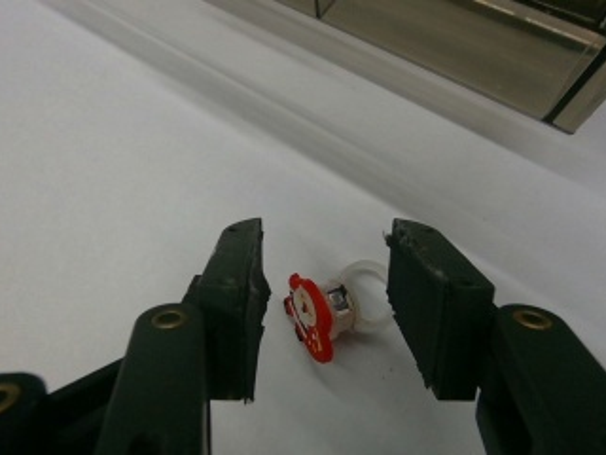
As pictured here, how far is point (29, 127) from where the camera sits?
163 millimetres

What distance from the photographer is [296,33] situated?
0.562 feet

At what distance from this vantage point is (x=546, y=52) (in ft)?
0.297

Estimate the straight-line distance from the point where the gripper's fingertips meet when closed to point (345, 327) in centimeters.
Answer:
2.1

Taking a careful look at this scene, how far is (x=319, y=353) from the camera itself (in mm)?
111

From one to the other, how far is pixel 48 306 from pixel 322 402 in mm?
96

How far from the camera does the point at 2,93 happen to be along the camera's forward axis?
0.171 meters

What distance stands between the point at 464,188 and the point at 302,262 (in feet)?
0.199

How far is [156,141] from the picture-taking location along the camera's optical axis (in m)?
0.156

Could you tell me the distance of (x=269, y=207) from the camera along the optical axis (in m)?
0.143

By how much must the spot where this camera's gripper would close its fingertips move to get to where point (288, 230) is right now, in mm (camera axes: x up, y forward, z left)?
(7, 27, 11)

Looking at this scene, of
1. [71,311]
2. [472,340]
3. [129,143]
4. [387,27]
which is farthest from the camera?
[129,143]

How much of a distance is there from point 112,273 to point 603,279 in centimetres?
15.6

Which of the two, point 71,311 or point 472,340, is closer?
point 472,340

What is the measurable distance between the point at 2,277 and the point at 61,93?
0.079 m

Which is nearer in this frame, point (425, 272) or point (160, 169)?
point (425, 272)

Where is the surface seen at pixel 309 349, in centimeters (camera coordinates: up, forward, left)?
(-3.5, 11.6, -0.2)

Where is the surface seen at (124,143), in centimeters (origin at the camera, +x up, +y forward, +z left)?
(3.3, 15.7, 6.9)

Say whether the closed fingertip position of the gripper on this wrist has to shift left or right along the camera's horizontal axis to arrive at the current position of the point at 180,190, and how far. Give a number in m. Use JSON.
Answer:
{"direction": "left", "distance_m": 0.050}

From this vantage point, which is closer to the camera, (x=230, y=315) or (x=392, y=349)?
(x=230, y=315)

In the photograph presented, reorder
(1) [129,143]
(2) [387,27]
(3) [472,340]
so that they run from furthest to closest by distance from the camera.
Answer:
(1) [129,143], (2) [387,27], (3) [472,340]

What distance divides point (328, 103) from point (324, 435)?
4.48 inches

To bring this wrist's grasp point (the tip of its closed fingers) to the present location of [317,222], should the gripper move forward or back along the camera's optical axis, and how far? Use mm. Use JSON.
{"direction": "forward", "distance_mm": 27}

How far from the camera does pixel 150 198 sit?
147 mm

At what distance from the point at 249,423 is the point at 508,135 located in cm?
12.9

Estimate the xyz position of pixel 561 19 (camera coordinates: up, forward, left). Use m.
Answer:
(0.042, 0.083, -0.052)

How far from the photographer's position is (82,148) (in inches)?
6.20
